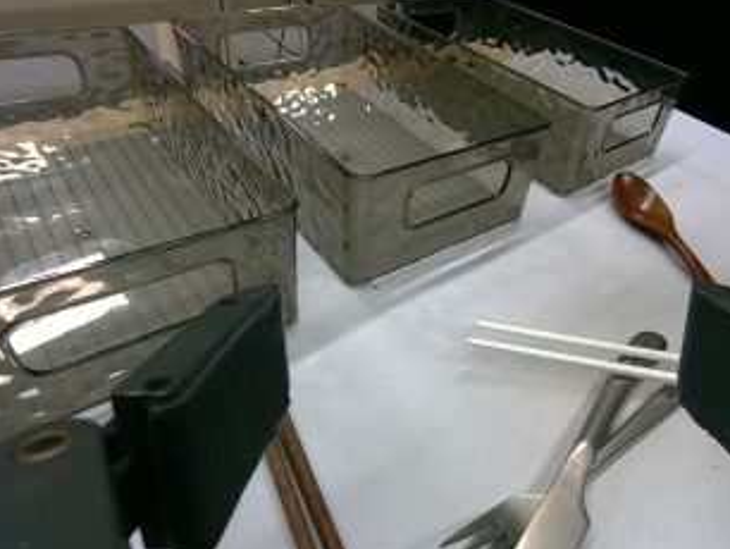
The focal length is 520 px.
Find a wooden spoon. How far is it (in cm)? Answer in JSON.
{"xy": [638, 201], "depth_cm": 39.4}
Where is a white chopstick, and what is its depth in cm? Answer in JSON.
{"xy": [657, 354], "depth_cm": 28.8}
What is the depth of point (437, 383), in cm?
26.5
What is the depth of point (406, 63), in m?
0.430
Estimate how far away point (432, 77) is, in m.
0.411
